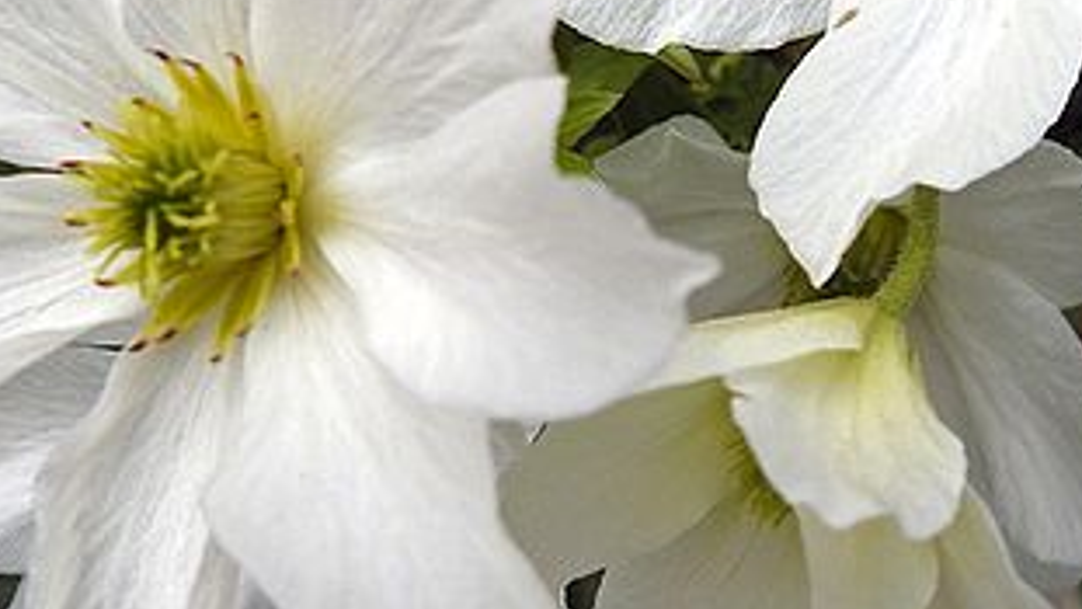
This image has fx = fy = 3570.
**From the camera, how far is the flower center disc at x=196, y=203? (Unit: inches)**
8 in

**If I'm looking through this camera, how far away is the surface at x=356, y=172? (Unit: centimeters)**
21 cm

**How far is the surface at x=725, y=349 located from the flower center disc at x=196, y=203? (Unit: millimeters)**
33 mm

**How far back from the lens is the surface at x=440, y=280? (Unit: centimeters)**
20 cm

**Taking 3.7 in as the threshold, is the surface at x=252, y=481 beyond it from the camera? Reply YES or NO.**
YES

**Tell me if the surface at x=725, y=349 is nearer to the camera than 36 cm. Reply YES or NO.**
YES

